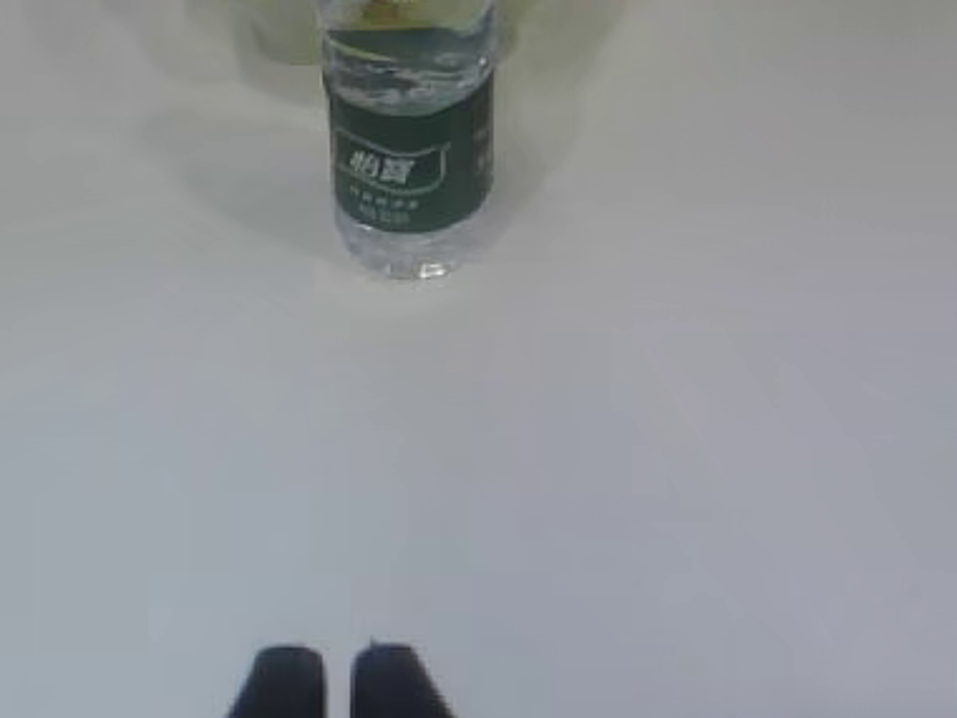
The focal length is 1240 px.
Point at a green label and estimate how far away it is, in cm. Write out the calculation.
Location: (406, 175)
Opposite edges: (332, 162), (491, 153)
Size in the image = √((491 − 332)² + (162 − 153)²) = 159 px
Real size ≈ 5.6 cm
Distance from the camera = focal length × real size ÷ size in the image = 1240 × 5.6 ÷ 159 = 43.7 cm
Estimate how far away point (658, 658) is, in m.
0.368
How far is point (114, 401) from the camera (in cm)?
44.7
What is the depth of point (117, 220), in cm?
50.7
